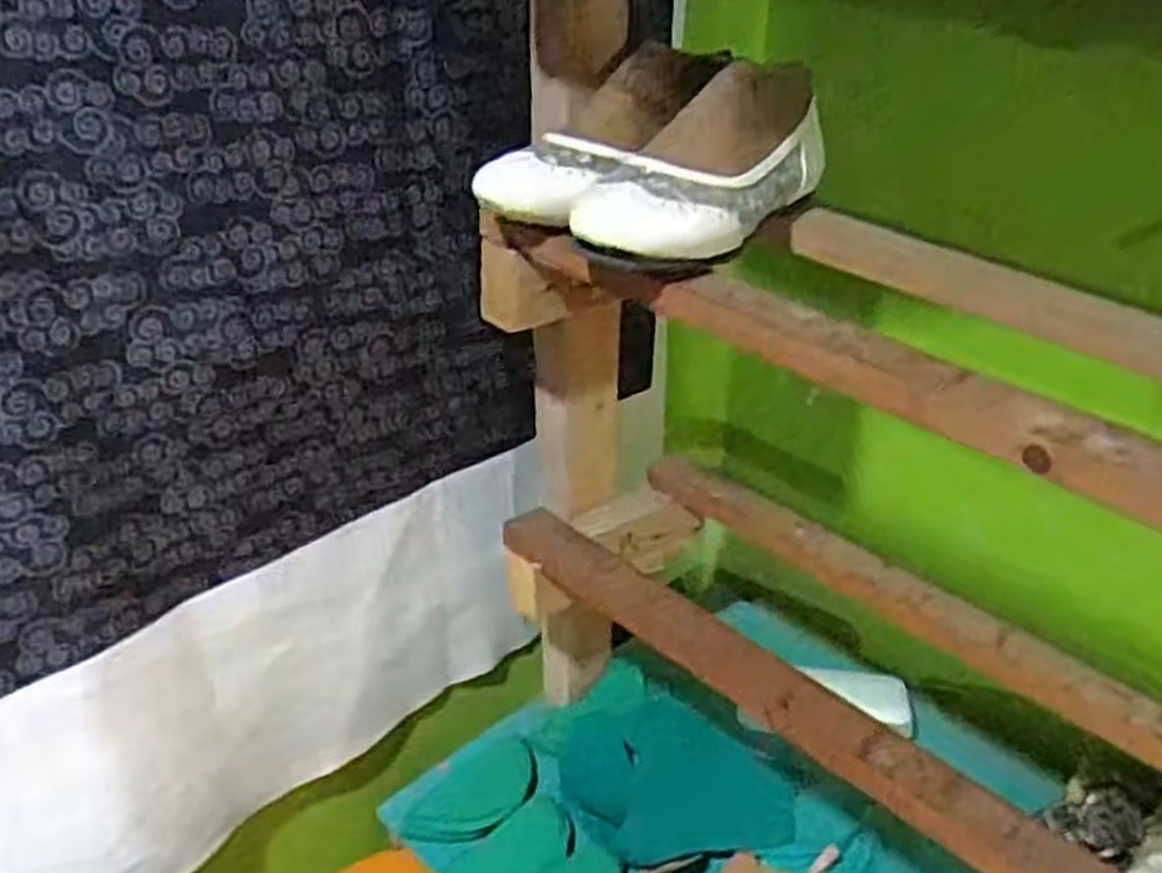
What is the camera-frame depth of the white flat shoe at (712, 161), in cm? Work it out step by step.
Edge pixels: (591, 252), (802, 65)
Physical size parallel to the image plane ~ 16.9 cm
Size in pixels = sqrt((802 - 591)**2 + (252 - 65)**2) = 282 px
Focal length ~ 1030 px
Distance from the camera = focal length * physical size / size in pixels = 1030 * 16.9 / 282 = 61.7 cm
